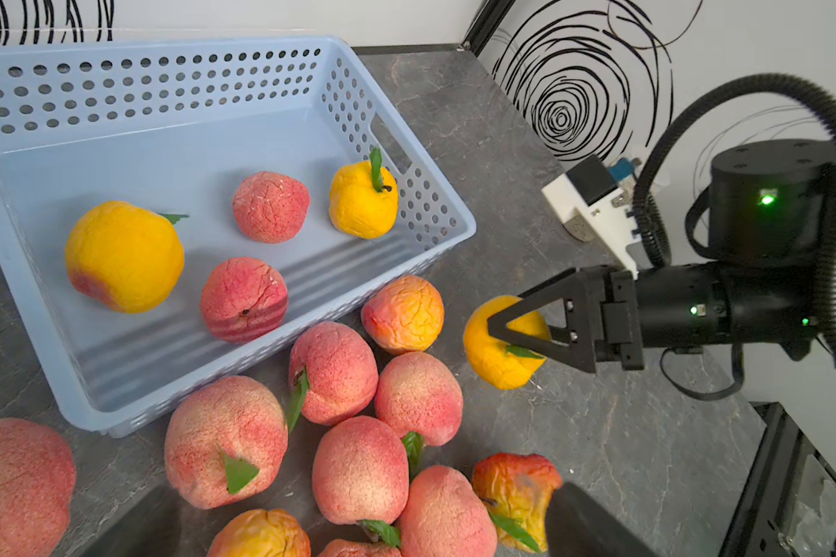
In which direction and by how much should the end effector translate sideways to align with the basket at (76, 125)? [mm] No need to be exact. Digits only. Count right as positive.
-237
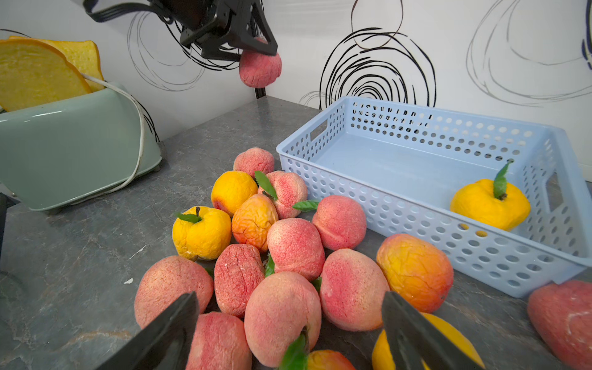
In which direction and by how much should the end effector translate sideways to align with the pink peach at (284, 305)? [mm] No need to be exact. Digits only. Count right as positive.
-5
